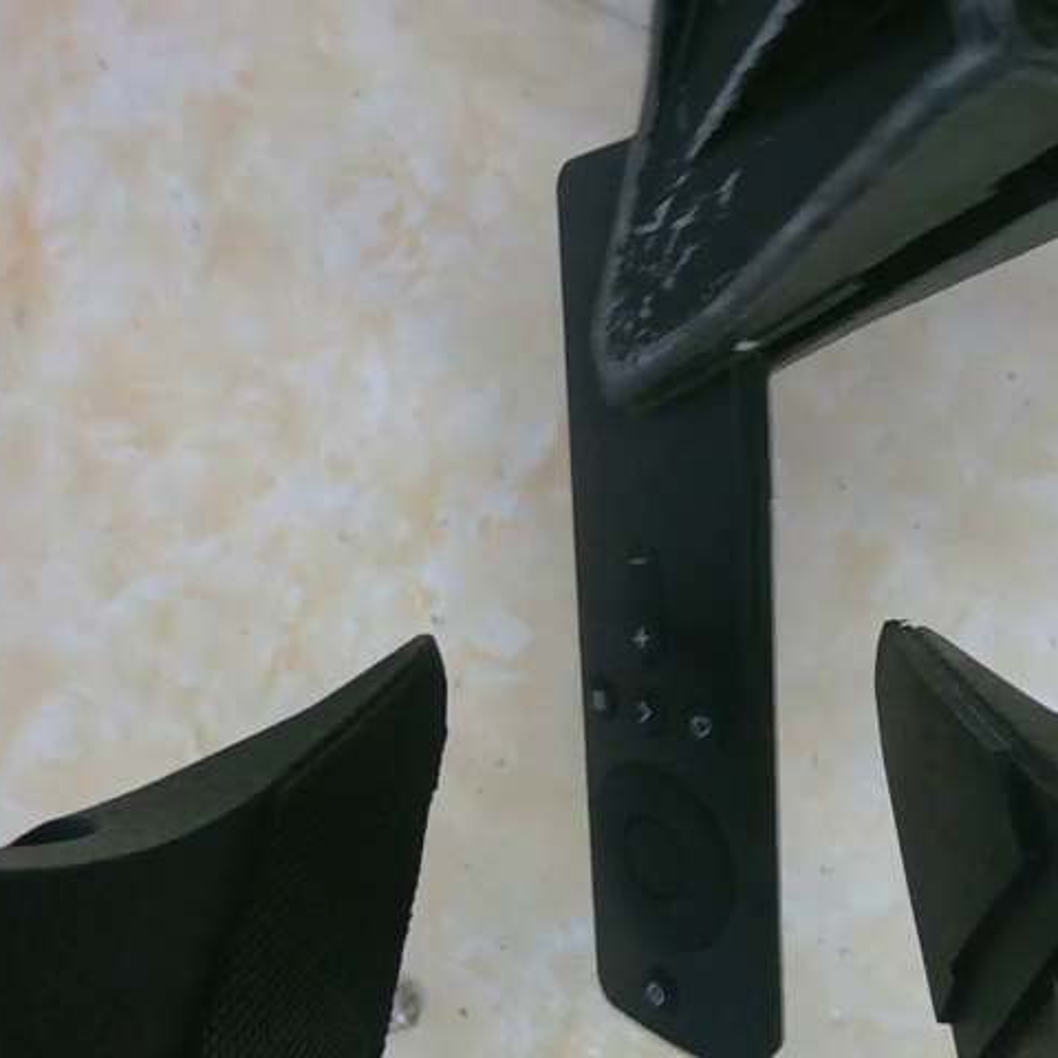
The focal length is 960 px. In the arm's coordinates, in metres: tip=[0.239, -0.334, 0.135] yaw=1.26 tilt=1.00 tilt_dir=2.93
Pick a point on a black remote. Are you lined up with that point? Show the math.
Black remote: pixel (675, 706)
Going straight down, the gripper lands at: (675, 652)
Offset right in the image ≈ 0.000 m
Offset up in the image ≈ -0.009 m
Image right, in the arm's axes = (cos(yaw), sin(yaw)) = (cos(1.26), sin(1.26)) = (0.306, 0.952)
Image up, in the arm's axes = (-sin(yaw), cos(yaw)) = (-0.952, 0.306)
Move = offset right * image right + offset up * image up = 0.000 * (0.306, 0.952) + (-0.009) * (-0.952, 0.306) = (0.009, -0.003) m
Goal = tip + move = (0.239, -0.334) + (0.009, -0.003) = (0.248, -0.337) m
Length of the move = sqrt(0.009^2 + (-0.003)^2) = 0.009 m
Lined up (within 0.02 m)? 0.009 < 0.02, so yes
